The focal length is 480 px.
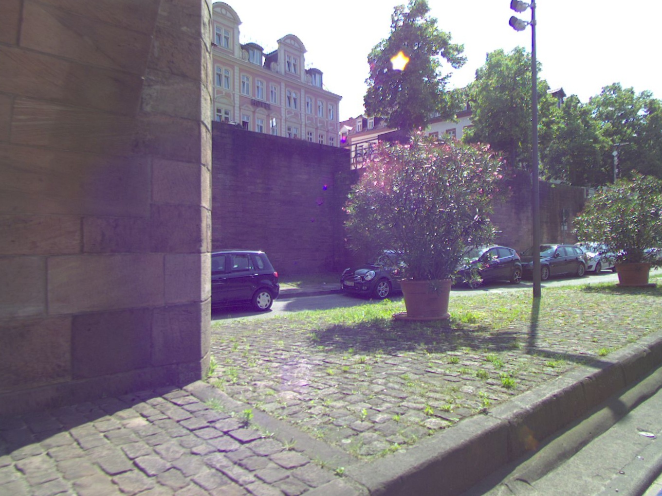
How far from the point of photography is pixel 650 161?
38551 mm

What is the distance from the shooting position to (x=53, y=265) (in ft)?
9.69

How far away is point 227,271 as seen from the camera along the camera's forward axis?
1160 cm

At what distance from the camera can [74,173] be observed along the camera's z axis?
2.98 metres

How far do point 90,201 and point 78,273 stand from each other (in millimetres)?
466

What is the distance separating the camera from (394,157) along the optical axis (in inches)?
287

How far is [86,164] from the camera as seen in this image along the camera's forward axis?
118 inches

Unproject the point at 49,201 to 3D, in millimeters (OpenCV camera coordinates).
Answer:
(-1781, -286, 2942)

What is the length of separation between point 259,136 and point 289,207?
119 inches

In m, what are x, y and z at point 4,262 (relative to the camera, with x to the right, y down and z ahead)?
(-1.95, 0.08, 2.76)

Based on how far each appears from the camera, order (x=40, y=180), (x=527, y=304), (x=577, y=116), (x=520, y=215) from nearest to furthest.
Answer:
(x=40, y=180) → (x=527, y=304) → (x=520, y=215) → (x=577, y=116)

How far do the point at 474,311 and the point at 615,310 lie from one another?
6.79 feet

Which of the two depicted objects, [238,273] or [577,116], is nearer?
[238,273]

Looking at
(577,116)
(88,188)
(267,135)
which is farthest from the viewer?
(577,116)

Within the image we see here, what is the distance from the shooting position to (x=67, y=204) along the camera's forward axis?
3017 mm

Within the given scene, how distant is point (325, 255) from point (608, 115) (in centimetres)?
3483

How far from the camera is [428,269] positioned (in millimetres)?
6647

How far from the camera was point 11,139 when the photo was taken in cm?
269

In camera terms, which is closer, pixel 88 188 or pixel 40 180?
pixel 40 180

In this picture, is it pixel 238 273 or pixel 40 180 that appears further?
pixel 238 273

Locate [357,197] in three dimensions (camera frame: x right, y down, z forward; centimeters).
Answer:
(37, -71, 705)

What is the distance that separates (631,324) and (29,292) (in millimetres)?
6599

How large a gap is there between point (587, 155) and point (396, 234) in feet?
125
